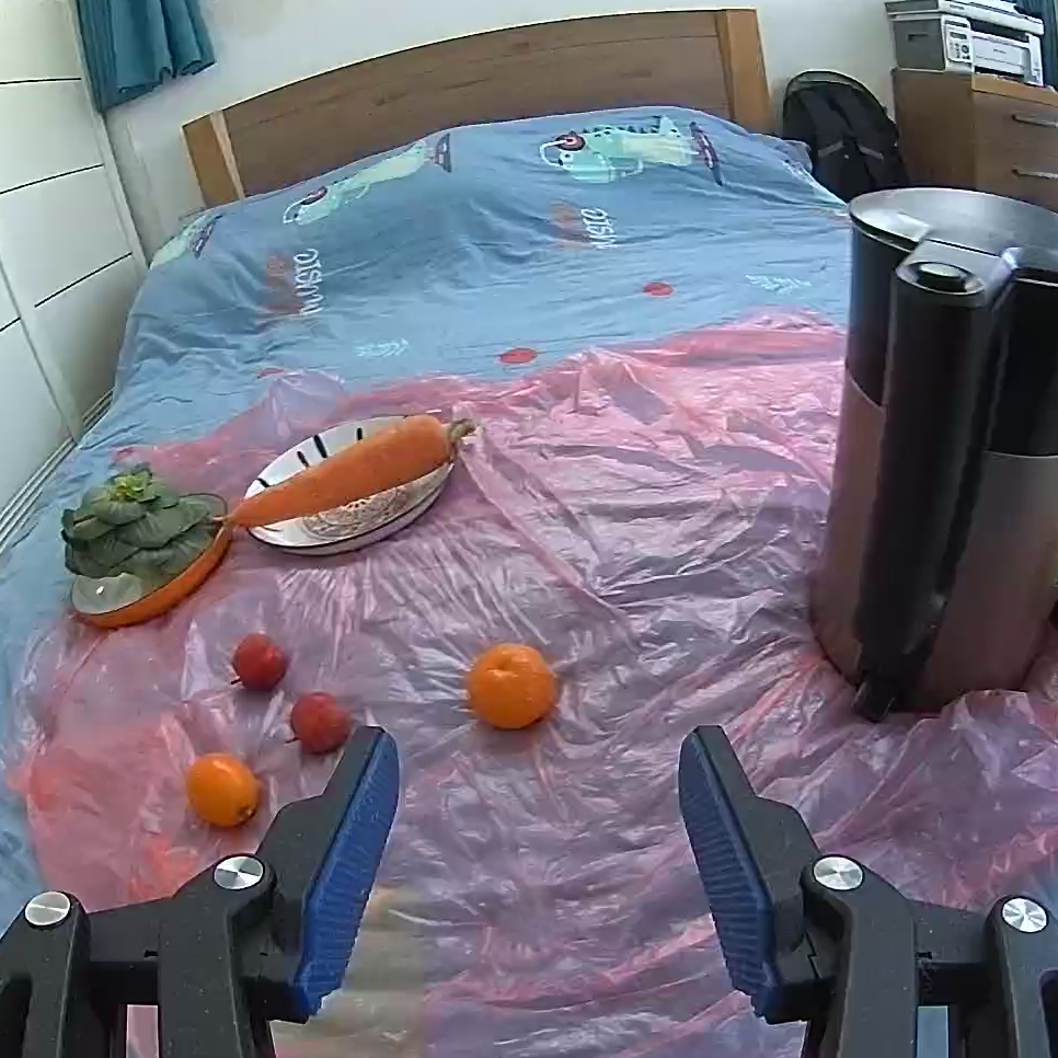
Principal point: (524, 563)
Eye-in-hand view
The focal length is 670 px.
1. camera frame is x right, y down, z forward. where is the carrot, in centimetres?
(-9.2, -10.2, 53.2)
